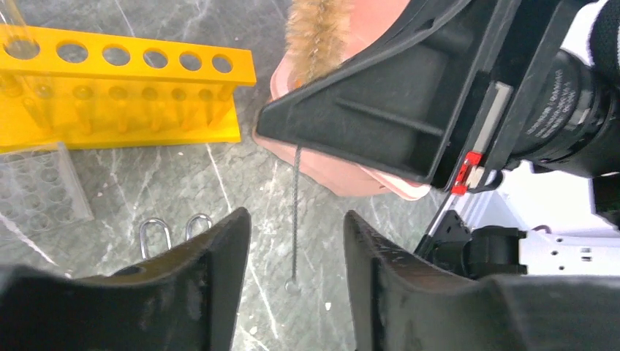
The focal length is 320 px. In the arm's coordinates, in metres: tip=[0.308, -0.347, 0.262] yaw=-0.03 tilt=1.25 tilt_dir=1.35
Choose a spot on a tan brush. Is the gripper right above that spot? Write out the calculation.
Tan brush: at (317, 25)
Spot straight below the gripper: (195, 251)
Error right in the picture ~ -0.011 m, ignoring height (the point only appears right of the landing spot because of the viewpoint)
Error up in the picture ~ 0.075 m
Picture right, in the arm's axes = (cos(yaw), sin(yaw)) = (cos(-0.03), sin(-0.03)) = (1.000, -0.030)
Picture up, in the arm's axes = (-sin(yaw), cos(yaw)) = (0.030, 1.000)
Move = error right * picture right + error up * picture up = -0.011 * (1.000, -0.030) + 0.075 * (0.030, 1.000) = (-0.009, 0.075) m
New position = tip + move = (0.308, -0.347) + (-0.009, 0.075) = (0.299, -0.272) m
Distance to move = sqrt((-0.009)**2 + 0.075**2) = 0.076 m
Lined up (within 0.02 m)? 0.076 >= 0.02, so no
